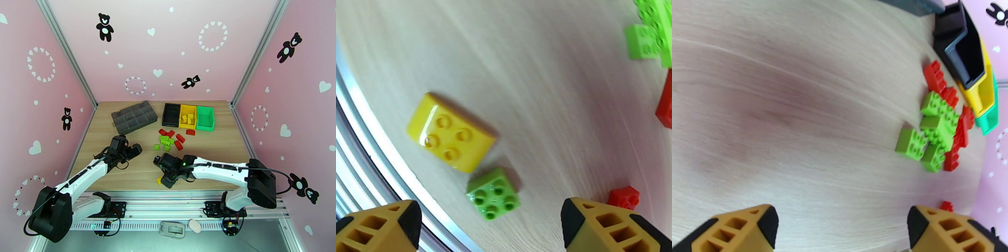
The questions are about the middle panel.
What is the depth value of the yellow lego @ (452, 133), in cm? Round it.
Roughly 13 centimeters
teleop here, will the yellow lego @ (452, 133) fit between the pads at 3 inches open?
Yep
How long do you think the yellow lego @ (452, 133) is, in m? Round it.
Roughly 0.06 meters
